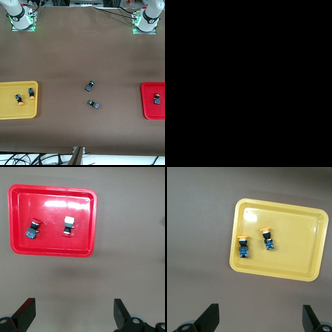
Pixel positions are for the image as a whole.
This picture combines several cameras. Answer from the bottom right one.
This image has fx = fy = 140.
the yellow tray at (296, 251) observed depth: 0.55m
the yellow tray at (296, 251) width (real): 0.34m
